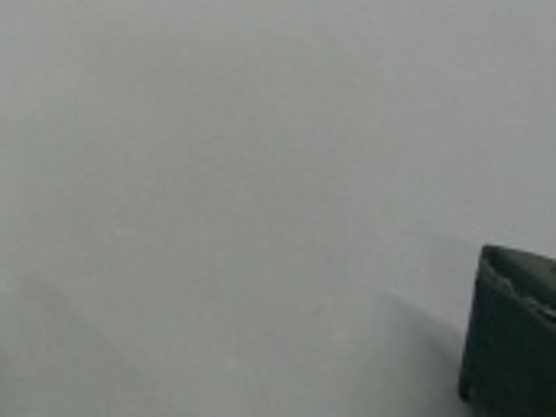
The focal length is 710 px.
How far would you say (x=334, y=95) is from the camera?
15.2cm

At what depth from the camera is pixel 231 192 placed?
13.5 cm

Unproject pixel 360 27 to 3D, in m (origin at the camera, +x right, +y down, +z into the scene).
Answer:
(0.017, -0.040, 0.164)

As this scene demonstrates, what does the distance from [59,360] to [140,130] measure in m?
0.048

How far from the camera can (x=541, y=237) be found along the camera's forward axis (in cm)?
14.6

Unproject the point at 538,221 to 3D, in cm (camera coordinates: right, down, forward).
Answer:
(4.8, 0.3, 14.5)

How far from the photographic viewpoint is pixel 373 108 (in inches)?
5.98

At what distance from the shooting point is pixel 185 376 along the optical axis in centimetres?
11.5

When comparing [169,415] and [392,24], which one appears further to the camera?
[392,24]

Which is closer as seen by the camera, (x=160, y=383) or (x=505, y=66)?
(x=160, y=383)

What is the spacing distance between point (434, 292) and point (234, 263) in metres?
0.037

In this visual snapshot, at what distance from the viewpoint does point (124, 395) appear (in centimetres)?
11.1

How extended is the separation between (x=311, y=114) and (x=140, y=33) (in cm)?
4.1

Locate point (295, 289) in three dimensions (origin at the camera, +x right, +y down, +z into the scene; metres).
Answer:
(0.003, 0.014, 0.127)

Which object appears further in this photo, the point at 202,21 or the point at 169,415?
the point at 202,21

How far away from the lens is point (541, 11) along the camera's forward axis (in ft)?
0.581

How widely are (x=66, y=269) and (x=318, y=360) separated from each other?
46 millimetres

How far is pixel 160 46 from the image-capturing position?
5.90 inches

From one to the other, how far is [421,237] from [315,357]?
0.034 m

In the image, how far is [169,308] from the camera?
12.0cm
